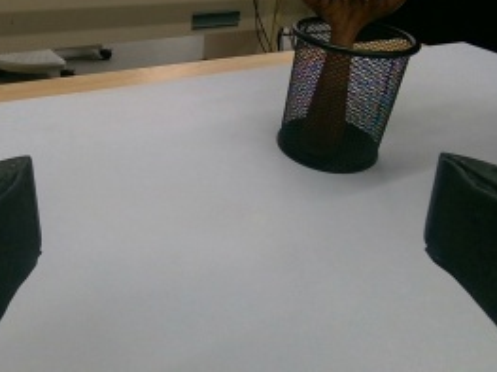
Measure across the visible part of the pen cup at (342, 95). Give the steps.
Real size ≈ 7.3 cm
Edges: (290, 88), (393, 103)
Apparent size = √((393 − 290)² + (103 − 88)²) = 104 px
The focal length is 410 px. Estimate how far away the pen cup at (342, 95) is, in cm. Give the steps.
Distance from the camera = focal length × real size / apparent size = 410 × 7.3 / 104 = 28.8 cm
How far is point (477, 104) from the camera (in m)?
0.436
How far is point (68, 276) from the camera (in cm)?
21.8
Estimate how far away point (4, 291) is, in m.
0.078
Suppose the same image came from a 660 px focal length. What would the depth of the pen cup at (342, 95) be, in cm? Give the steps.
Distance from the camera = focal length × real size / apparent size = 660 × 7.3 / 104 = 46.3 cm
